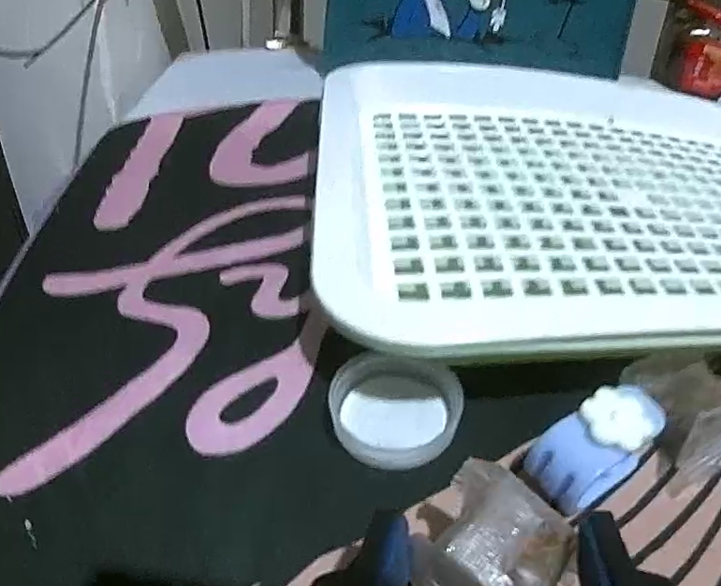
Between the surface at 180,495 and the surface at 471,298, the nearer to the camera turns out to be the surface at 180,495.
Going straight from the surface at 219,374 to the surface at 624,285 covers 0.159 meters.
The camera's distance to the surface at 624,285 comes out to 0.215 meters.
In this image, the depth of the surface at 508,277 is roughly 0.217 meters.
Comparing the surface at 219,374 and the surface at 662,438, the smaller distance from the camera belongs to the surface at 662,438.
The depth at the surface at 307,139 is 0.337 meters.
